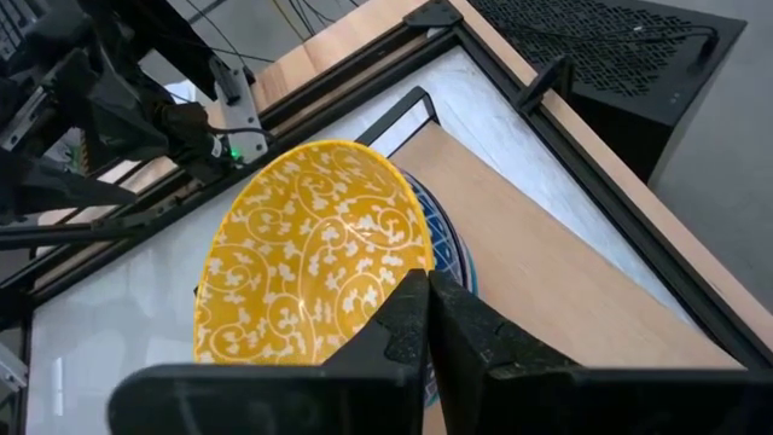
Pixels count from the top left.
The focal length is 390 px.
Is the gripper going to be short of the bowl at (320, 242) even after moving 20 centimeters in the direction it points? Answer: No
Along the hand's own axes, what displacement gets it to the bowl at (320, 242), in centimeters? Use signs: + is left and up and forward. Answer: (4.4, -2.2, 8.0)
